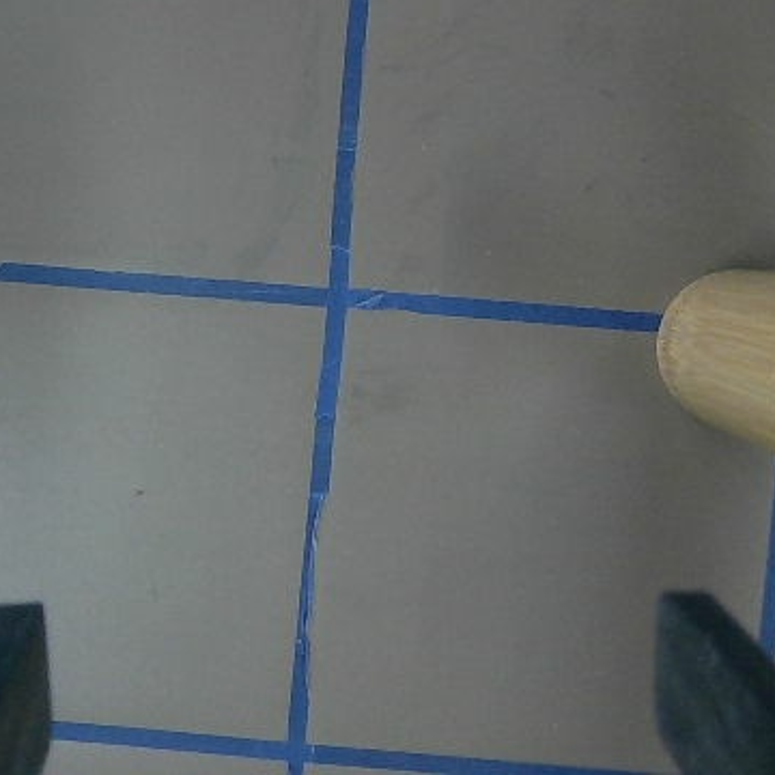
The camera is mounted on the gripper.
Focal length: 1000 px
Suppose the picture is shown in a mirror. Does the cup then appear on the left?
Yes.
Camera's-eye view: which sideways move, right or left, would risk hitting the cup?
Right.
